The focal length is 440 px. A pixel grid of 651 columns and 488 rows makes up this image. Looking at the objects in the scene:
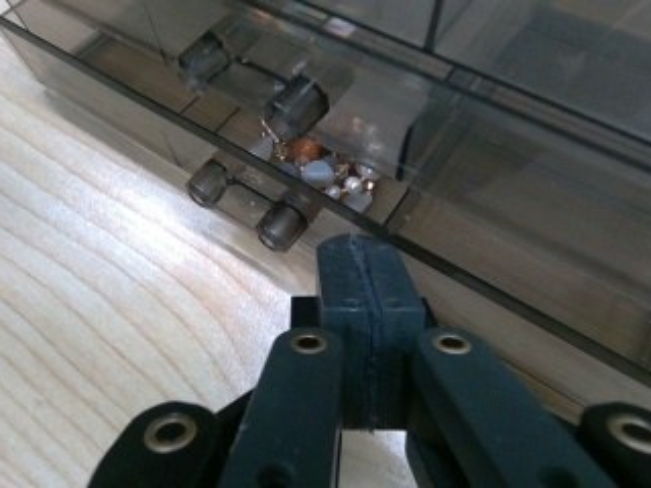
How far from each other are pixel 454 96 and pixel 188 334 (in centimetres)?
9.4

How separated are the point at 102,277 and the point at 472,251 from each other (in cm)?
10.9

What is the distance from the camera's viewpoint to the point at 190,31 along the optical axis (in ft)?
0.33

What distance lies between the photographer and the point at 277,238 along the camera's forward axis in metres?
0.10

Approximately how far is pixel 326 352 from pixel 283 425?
0.01m

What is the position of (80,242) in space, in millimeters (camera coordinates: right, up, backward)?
(-78, 0, -139)

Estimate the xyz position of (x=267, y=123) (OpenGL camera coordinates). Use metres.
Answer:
(-0.012, 0.025, -0.090)

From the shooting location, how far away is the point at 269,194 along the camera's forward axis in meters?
0.11

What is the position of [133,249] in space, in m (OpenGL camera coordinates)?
(-0.061, -0.002, -0.137)

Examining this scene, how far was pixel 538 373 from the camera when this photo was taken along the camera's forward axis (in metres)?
0.10

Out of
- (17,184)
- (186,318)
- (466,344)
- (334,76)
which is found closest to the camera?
(466,344)

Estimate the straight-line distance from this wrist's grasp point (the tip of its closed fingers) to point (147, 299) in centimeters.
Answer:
6.2

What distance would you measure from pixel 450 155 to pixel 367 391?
1.79 inches

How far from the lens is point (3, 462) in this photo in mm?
111

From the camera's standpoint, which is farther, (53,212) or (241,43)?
(53,212)

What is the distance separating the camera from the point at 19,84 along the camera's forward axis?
0.567 feet

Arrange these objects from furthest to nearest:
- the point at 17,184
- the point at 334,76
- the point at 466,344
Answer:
the point at 17,184 > the point at 334,76 > the point at 466,344

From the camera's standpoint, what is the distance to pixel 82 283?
13.2 centimetres

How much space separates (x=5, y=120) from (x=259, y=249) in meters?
0.12

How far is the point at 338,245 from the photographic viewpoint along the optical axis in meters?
0.09

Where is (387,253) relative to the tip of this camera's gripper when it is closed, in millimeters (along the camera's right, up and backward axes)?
(6, 5, 30)

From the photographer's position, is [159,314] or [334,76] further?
[159,314]

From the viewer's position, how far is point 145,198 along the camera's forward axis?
0.15 m

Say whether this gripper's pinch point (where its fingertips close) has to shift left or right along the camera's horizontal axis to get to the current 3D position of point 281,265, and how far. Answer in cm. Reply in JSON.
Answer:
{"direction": "left", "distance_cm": 1.9}

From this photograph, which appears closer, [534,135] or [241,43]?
[534,135]

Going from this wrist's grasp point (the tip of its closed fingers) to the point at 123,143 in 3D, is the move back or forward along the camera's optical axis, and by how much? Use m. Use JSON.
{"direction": "forward", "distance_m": 0.045}
